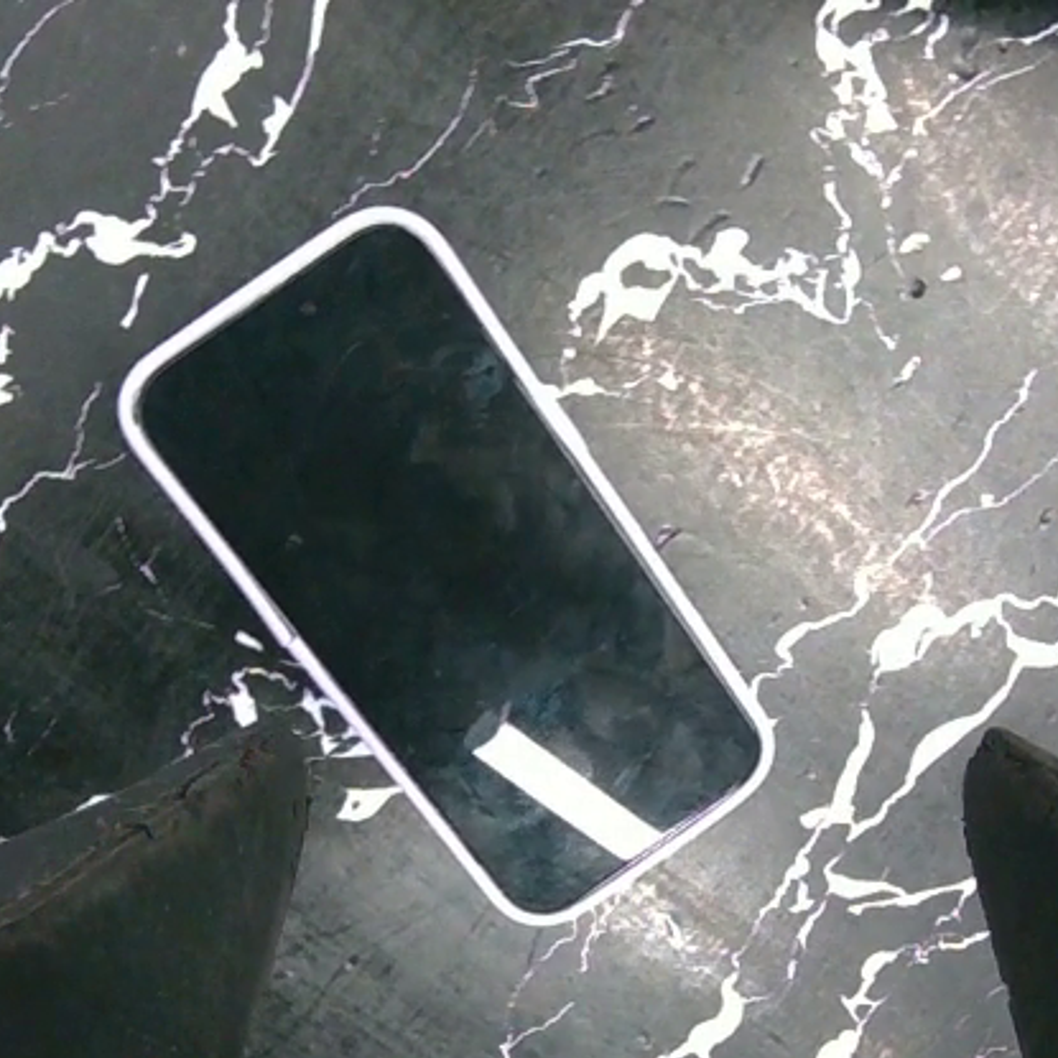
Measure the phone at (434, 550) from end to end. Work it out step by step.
True size ~ 15.1 cm
Endpoints: (247, 286), (655, 862)
Size in the image = sqrt((655 - 247)**2 + (862 - 286)**2) = 706 px
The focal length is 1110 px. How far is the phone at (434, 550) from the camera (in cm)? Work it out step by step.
Depth = focal length * true size / size in the image = 1110 * 15.1 / 706 = 23.7 cm
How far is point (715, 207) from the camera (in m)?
0.241
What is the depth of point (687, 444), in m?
0.250
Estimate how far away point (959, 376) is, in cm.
25.8
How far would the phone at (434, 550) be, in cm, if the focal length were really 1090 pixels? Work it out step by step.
Depth = focal length * true size / size in the image = 1090 * 15.1 / 706 = 23.3 cm
